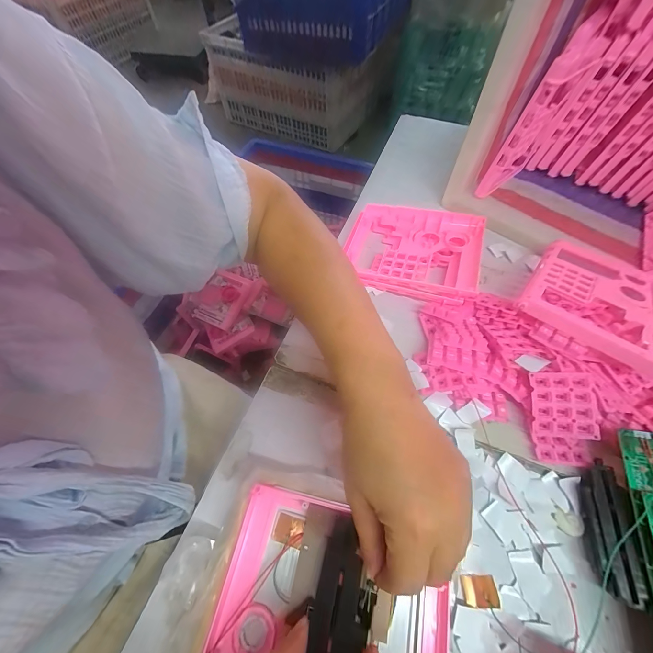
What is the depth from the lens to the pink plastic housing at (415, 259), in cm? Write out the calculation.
Edge pixels: (343, 246), (480, 261)
Actual size across the view ≈ 18.5 cm
Apparent size = sqrt((480 - 343)^2 + (261 - 246)^2) = 138 px
Focal length ≈ 290 px
Distance = focal length * actual size / apparent size = 290 * 18.5 / 138 = 38.9 cm
